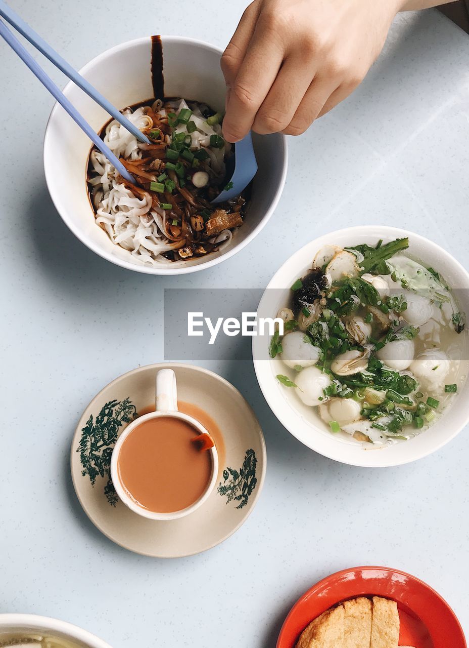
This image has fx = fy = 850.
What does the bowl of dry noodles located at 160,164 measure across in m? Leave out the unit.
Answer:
0.166
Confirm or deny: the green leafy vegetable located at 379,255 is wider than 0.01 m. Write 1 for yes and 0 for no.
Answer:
1
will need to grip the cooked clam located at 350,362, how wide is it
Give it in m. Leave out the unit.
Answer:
0.016
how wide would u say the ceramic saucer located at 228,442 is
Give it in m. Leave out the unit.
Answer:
0.140
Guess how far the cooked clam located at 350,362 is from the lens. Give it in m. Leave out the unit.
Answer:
0.608
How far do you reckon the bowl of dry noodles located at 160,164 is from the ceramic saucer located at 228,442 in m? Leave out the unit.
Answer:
0.207
